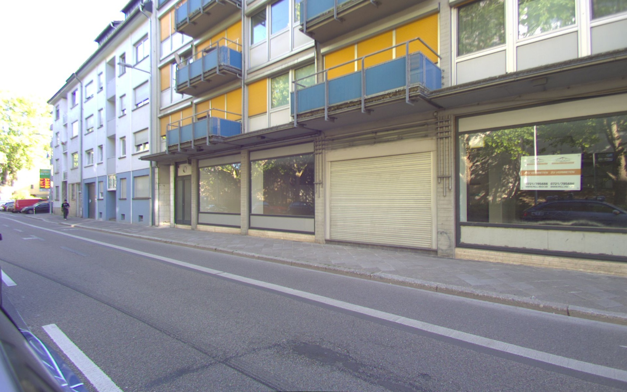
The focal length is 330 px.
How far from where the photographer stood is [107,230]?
18004mm

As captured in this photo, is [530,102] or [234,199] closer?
[530,102]

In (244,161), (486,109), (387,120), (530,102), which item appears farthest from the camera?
(244,161)

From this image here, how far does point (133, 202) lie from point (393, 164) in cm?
1803

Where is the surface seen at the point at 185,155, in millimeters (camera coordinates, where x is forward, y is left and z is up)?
(16020, 6050, 1853)

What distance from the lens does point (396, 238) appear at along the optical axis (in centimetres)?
884

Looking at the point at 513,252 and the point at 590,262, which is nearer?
the point at 590,262

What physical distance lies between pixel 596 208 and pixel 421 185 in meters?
14.3

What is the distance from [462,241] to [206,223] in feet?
36.8

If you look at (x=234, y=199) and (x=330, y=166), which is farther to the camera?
(x=234, y=199)

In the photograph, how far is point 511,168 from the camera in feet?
44.7

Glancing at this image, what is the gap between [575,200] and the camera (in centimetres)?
1715

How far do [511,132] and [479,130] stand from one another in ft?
2.75

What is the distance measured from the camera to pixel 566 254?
645cm

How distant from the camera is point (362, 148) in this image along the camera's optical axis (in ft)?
31.5

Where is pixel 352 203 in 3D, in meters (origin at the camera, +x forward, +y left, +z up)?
(9.83, -1.34, -0.23)

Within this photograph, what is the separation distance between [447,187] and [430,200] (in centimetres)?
58

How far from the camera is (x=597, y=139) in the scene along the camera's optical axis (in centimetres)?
863

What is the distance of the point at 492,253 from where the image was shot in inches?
286

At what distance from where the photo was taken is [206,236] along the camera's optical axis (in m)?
13.6

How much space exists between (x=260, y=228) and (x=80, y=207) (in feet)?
79.8

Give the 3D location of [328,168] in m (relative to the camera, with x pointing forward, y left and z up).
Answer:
(10.44, -0.63, 0.82)

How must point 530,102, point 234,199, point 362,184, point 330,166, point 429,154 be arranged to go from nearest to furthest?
point 530,102
point 429,154
point 362,184
point 330,166
point 234,199
